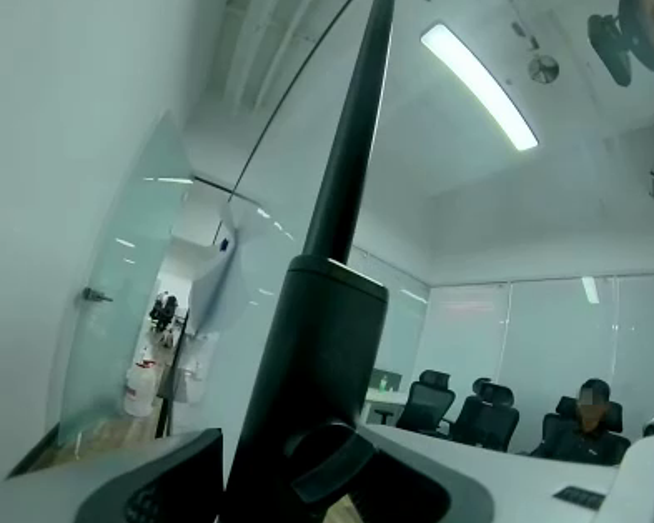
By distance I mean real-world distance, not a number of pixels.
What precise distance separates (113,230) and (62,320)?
0.611 metres

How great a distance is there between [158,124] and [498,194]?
3.713 meters

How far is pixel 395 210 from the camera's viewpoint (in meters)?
3.478

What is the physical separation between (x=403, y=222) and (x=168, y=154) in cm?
291.9

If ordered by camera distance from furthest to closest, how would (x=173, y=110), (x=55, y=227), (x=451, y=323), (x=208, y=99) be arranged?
(x=451, y=323) > (x=208, y=99) > (x=173, y=110) > (x=55, y=227)

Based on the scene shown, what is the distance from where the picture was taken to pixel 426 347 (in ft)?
10.578

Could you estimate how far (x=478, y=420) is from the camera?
68.68 inches

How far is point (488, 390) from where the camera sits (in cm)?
177.9

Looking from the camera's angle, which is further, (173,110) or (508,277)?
(508,277)

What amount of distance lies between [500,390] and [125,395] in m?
3.165

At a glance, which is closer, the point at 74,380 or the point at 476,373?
the point at 74,380

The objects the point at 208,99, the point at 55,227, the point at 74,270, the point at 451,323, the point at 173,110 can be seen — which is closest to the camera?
the point at 55,227

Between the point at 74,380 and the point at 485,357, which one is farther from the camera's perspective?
the point at 485,357

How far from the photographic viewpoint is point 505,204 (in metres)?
2.990

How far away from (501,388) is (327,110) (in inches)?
121.60

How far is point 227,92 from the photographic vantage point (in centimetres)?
236.0

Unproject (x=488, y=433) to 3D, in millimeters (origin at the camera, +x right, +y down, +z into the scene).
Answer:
(1374, 1306, 1611)

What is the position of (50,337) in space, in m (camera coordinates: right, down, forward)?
(-1.358, 0.315, 0.756)

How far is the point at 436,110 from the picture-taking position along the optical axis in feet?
7.955

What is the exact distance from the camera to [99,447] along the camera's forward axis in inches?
36.03

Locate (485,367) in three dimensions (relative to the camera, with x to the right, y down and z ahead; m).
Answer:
(1.835, 1.112, 2.523)

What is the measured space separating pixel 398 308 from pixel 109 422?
3.316m

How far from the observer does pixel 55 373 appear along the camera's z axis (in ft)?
2.578
